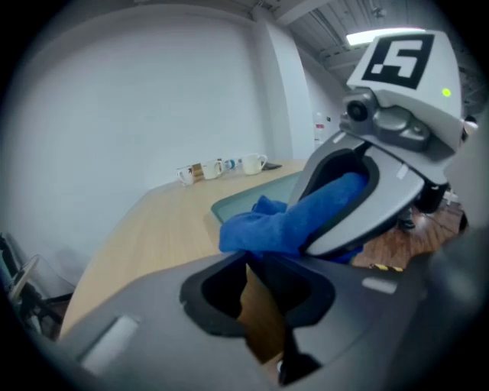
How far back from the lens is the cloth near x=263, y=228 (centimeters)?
around 8.7 cm
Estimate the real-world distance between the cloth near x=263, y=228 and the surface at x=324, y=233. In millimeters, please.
around 45 mm
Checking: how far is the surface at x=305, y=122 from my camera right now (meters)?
around 1.070 m
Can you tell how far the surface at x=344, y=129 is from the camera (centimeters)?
around 8.2 cm
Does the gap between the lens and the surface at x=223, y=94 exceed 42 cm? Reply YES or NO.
YES
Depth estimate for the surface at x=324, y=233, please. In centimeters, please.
around 6.7 cm
